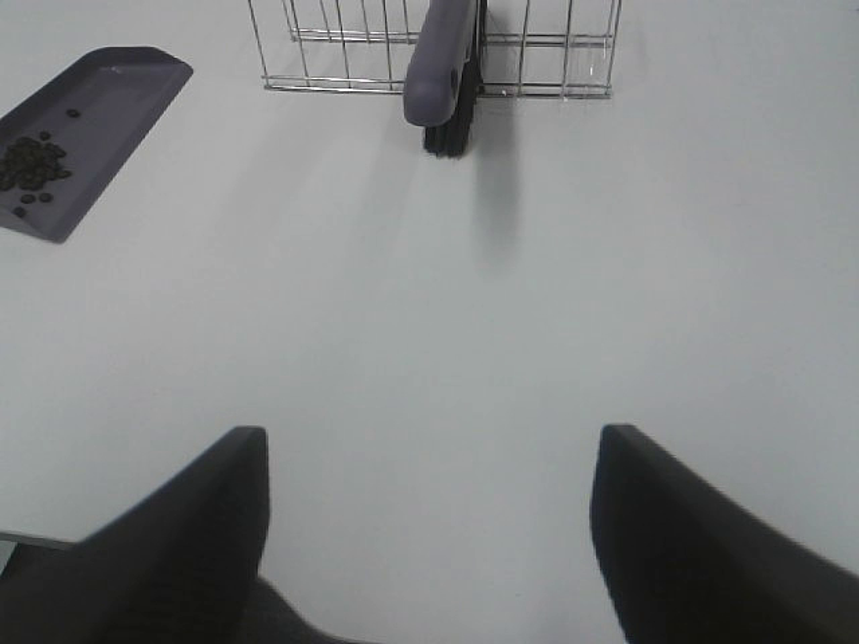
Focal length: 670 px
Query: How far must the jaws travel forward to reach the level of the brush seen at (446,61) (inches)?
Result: Approx. 11.6 in.
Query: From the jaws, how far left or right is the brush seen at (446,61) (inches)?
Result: Right: 0.6 in.
